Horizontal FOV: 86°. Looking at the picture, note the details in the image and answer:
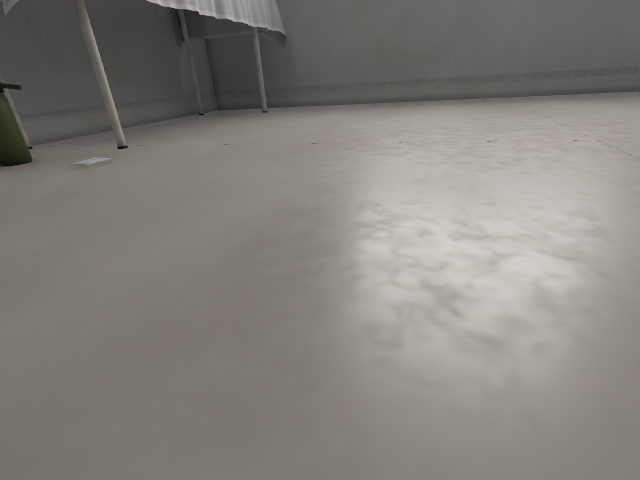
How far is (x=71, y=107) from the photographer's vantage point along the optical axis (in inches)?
59.97

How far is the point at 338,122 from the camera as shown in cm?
141.8

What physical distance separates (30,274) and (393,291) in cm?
38.6

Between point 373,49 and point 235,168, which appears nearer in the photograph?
point 235,168

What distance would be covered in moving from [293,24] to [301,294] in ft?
7.58

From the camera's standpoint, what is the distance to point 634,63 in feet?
5.76

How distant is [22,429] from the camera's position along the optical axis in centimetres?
20.0

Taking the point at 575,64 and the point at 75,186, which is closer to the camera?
the point at 75,186

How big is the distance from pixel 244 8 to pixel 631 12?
73.68 inches

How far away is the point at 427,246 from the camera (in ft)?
1.23

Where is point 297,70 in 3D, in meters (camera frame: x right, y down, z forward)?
(-0.147, -1.108, 2.256)

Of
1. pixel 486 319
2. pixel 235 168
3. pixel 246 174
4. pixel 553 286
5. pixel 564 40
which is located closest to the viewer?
pixel 486 319

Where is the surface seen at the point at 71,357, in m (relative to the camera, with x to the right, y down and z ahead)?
(-0.182, 0.086, 0.253)

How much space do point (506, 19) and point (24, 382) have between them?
2.36 meters

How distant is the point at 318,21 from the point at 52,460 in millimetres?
2403

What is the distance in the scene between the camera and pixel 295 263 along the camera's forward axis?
360 millimetres

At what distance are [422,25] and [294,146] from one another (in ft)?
4.94

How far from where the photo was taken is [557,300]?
276mm

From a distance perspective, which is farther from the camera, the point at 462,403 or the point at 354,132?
the point at 354,132

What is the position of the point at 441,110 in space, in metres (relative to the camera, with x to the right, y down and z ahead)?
(0.555, -0.591, 1.576)

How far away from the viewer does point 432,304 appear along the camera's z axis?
11.11 inches

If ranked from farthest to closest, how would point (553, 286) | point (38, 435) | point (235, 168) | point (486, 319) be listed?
1. point (235, 168)
2. point (553, 286)
3. point (486, 319)
4. point (38, 435)

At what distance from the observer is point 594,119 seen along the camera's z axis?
3.516 ft
